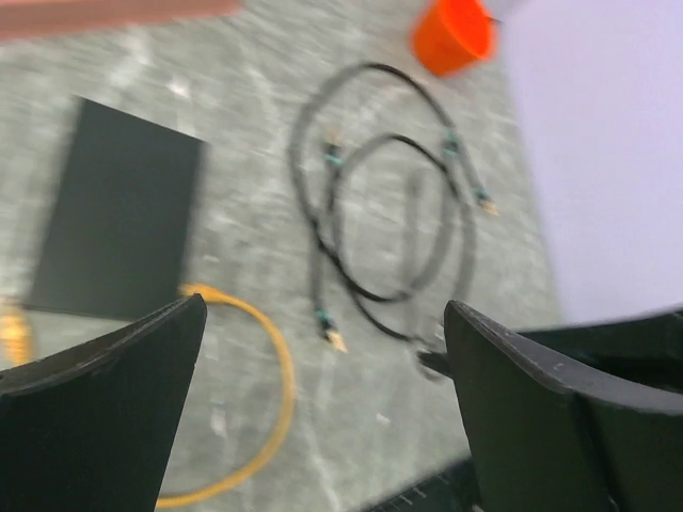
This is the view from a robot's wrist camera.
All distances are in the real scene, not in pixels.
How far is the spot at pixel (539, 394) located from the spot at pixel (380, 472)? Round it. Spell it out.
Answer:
Forty centimetres.
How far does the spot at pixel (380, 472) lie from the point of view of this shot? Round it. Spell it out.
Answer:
Forty-two centimetres.
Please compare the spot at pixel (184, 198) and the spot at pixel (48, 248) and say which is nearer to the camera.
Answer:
The spot at pixel (48, 248).
